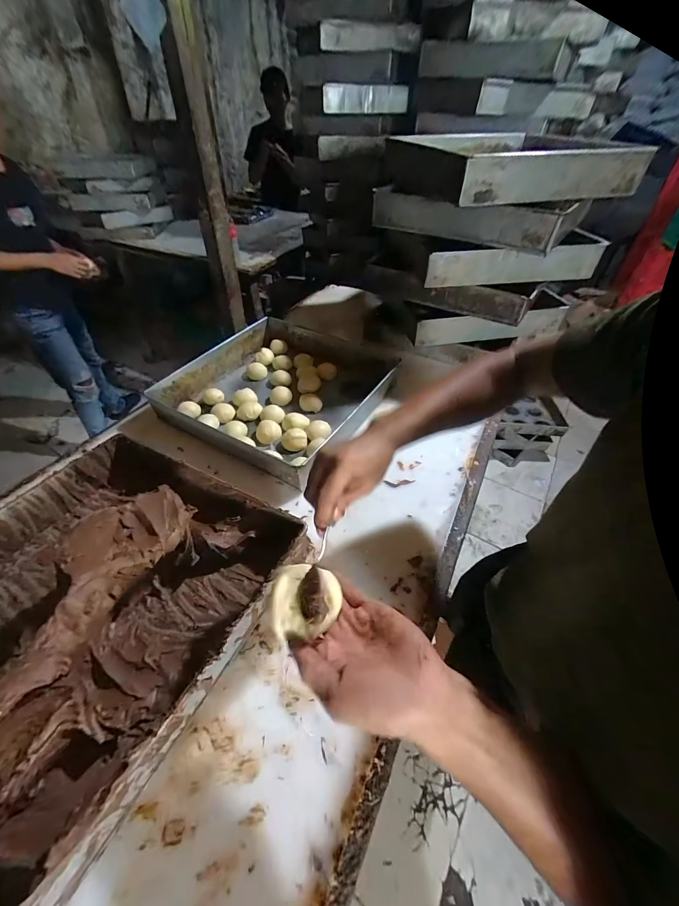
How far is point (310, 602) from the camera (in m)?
0.26
